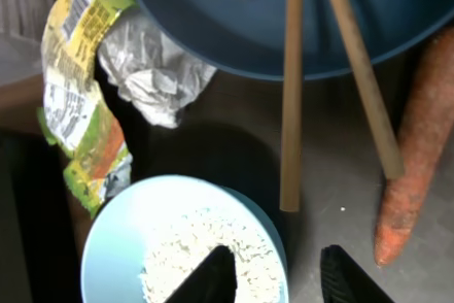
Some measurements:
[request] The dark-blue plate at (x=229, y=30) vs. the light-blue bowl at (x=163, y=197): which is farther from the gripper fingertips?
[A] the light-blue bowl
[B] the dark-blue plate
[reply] [B]
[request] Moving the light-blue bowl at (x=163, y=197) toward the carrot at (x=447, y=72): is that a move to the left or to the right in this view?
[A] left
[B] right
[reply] [B]
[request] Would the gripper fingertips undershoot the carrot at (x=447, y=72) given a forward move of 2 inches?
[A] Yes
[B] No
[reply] [A]
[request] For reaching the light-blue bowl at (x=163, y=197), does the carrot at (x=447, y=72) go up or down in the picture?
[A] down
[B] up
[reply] [A]
